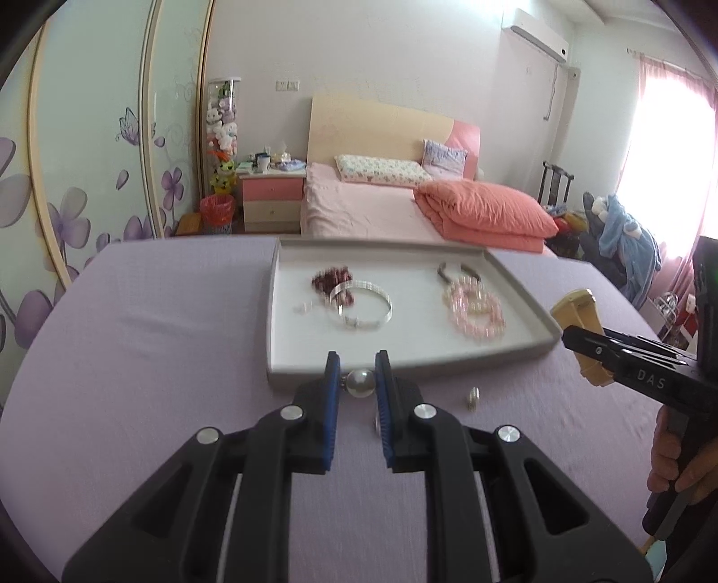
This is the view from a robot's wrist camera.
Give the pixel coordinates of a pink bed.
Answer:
(359, 206)
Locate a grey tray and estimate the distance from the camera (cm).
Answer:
(449, 366), 23 cm
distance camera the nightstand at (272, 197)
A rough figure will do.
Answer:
179 cm.
